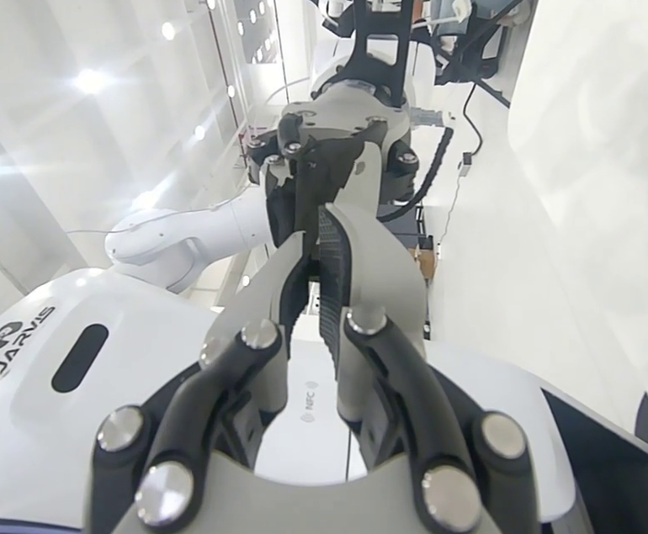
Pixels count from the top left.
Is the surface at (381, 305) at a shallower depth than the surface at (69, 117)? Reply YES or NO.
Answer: YES.
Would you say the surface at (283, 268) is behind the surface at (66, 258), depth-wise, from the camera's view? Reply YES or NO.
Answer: NO.
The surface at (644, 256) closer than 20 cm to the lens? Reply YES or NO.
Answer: NO.
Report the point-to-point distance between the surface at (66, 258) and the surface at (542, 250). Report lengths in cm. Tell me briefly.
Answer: Looks like 489.5 cm.
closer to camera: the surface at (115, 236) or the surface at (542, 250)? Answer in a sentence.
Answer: The surface at (115, 236) is in front.
